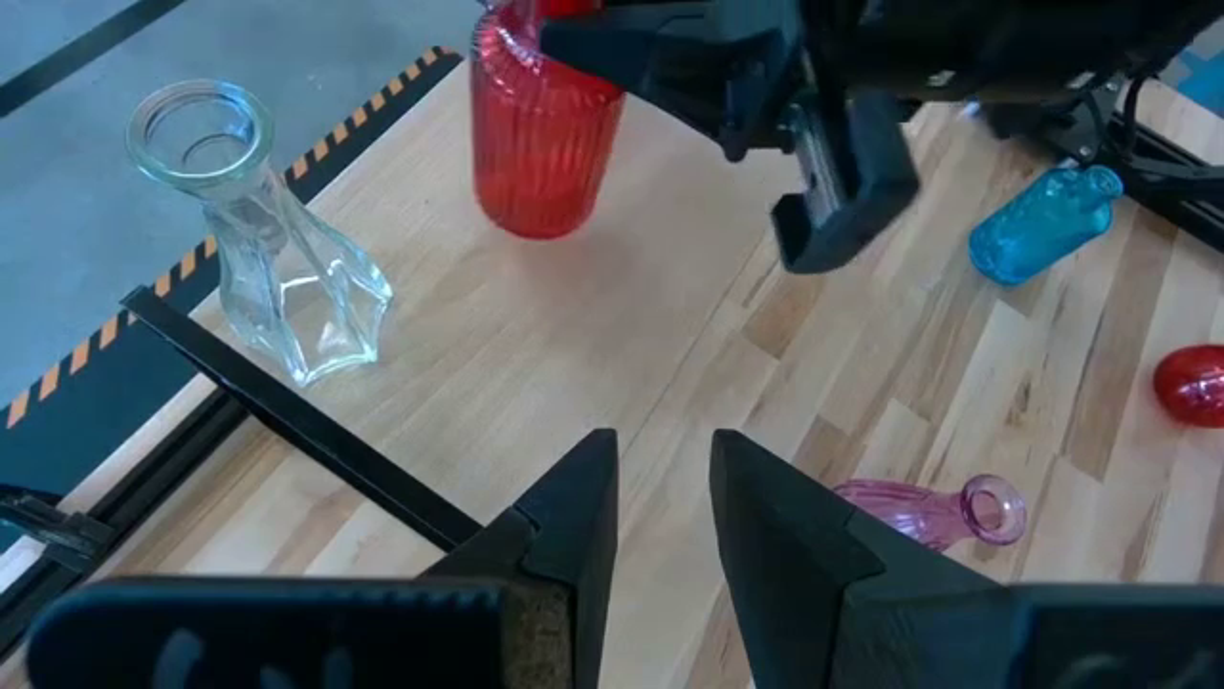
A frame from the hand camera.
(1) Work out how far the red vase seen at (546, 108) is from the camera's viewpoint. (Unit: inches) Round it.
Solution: 9 inches or so.
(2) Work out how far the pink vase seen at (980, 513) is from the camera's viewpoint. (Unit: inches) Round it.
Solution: 12 inches or so.
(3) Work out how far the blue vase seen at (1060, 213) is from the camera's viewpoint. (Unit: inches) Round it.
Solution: 19 inches or so.
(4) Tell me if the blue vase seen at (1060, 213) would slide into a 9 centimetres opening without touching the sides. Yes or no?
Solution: Yes.
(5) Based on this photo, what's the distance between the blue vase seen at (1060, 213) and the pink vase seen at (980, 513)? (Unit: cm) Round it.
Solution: That's roughly 30 centimetres.
